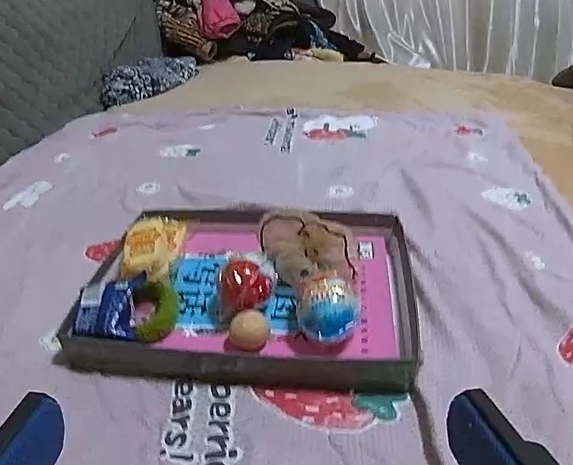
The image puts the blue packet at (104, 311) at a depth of 373 millimeters.
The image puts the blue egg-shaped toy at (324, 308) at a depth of 363 millimeters.
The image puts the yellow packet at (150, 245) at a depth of 446 millimeters.
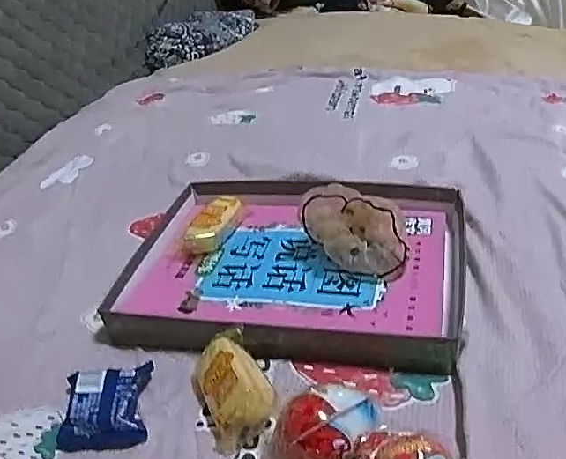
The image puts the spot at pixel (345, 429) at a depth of 293 millimeters.
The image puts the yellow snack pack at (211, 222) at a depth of 556 millimeters.
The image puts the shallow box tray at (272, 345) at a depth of 414 millimeters.
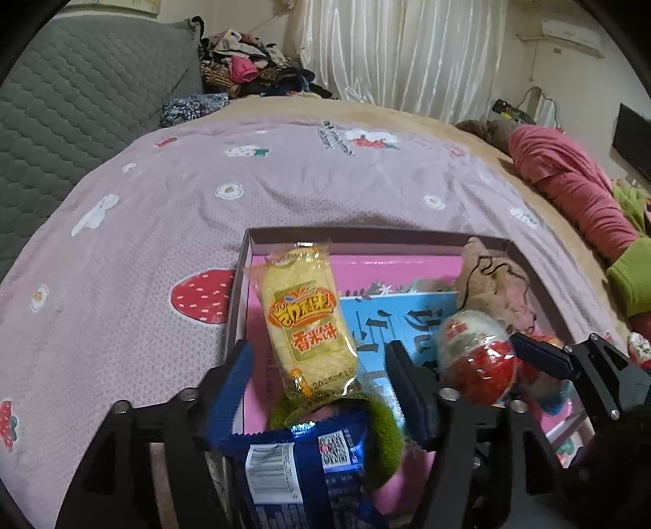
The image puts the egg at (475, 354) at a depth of 123 millimeters.
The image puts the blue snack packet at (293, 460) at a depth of 83 millimeters.
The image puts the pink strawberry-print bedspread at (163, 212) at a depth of 250 millimeters.
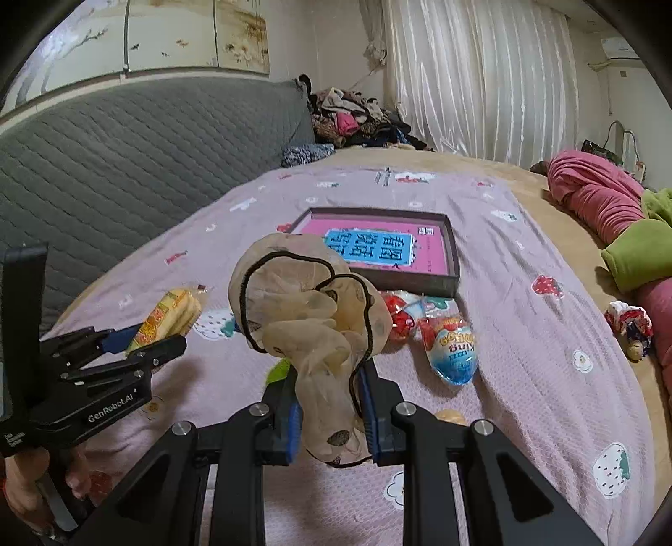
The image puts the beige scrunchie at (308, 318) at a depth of 99 millimeters.
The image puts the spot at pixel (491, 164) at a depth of 1146 millimeters.
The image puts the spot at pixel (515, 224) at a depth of 492 millimeters.
